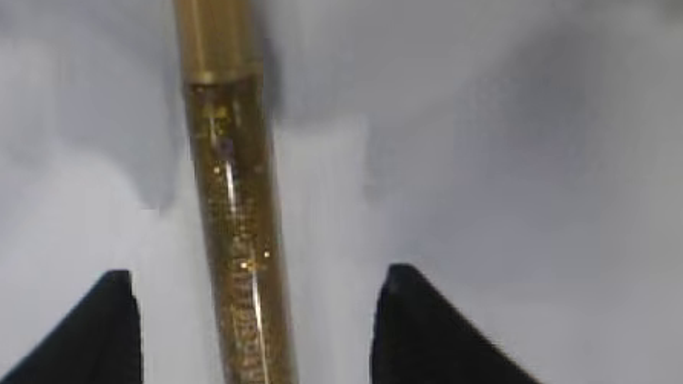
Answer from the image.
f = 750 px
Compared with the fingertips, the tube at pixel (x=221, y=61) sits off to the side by 0.005 m left.
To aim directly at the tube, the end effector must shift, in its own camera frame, up.
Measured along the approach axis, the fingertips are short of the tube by 0.024 m.
